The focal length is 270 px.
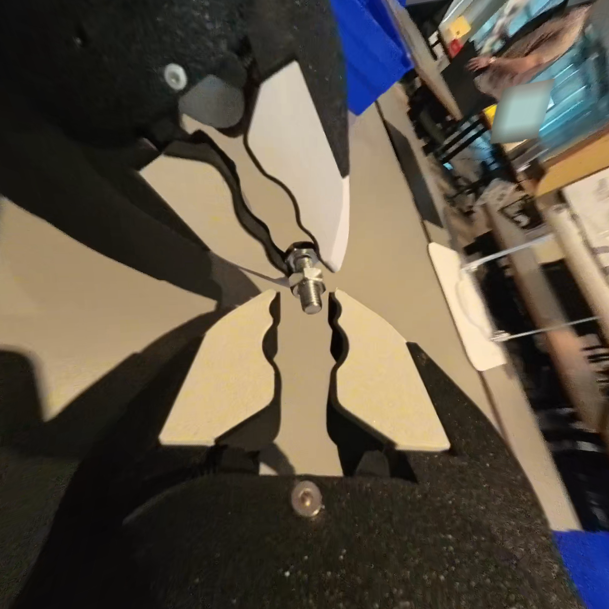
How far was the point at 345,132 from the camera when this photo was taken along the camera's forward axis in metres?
0.10

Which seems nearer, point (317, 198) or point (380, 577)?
point (380, 577)

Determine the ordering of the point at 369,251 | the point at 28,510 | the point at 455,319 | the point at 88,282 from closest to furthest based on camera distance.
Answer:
1. the point at 28,510
2. the point at 88,282
3. the point at 369,251
4. the point at 455,319

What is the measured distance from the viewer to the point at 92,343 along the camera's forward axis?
5.28 inches

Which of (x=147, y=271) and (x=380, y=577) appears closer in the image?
(x=380, y=577)

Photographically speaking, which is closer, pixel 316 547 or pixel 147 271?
pixel 316 547

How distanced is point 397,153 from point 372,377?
60.1cm

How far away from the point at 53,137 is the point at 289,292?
175 mm

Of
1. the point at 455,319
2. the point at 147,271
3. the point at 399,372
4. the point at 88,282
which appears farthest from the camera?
the point at 455,319

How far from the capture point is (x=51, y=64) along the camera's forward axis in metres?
0.08

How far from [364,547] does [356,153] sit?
1.555ft

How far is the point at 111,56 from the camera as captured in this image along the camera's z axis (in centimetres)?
7.7

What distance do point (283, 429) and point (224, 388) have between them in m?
0.12

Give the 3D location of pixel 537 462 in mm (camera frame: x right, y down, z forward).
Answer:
(373, 253, 426)

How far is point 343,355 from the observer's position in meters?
0.09

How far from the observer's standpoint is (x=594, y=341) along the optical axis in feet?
11.41

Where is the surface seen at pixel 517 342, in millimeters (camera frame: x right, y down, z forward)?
(1193, 215, 1501)

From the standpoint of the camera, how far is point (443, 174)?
4.17 meters

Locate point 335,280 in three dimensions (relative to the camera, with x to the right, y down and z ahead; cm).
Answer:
(3.2, -2.4, 27.5)

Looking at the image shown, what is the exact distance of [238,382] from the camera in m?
0.07

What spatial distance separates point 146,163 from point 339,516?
0.12 metres

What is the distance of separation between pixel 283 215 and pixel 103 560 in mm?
256

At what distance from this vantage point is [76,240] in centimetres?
14.7
